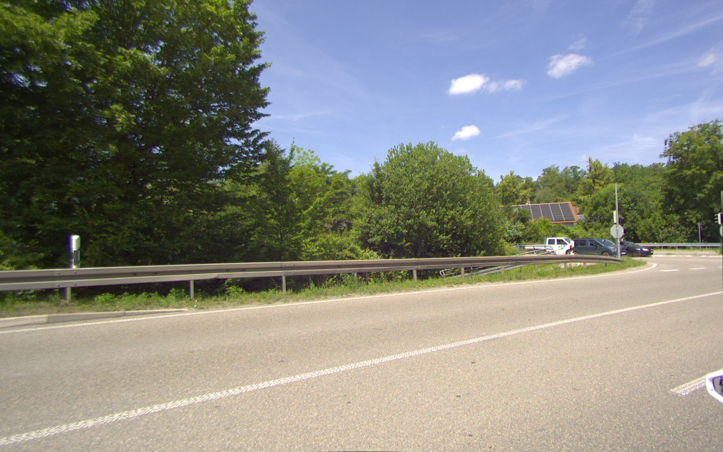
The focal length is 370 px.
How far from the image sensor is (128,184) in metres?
9.82

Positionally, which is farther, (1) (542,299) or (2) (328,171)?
(2) (328,171)

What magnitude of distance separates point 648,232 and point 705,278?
139 ft

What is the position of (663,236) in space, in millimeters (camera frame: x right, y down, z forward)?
(37210, 919, 46148)

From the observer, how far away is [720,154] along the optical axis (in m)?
42.7

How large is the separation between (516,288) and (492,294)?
1.39 metres

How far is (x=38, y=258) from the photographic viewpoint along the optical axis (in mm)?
8599

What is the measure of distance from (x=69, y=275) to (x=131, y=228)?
111 inches

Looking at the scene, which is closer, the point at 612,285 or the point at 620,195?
the point at 612,285

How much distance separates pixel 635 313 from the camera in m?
6.94

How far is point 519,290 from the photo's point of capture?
936 cm

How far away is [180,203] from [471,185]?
54.1 feet

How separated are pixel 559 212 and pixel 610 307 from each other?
6783 centimetres

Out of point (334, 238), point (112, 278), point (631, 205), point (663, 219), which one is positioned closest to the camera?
point (112, 278)

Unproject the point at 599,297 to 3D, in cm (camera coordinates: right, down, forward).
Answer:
(548, 153, 863)

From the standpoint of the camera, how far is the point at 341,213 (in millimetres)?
32455

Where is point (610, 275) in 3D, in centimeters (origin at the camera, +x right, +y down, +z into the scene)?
(876, 158, 1320)

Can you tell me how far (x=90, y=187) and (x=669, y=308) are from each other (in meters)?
13.5

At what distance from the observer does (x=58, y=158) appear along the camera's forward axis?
28.8 ft

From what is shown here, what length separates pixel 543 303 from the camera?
7764mm

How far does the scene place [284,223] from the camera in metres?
12.1

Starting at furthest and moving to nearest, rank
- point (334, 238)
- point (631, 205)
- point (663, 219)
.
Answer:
1. point (631, 205)
2. point (663, 219)
3. point (334, 238)

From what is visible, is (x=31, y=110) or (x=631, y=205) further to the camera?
(x=631, y=205)
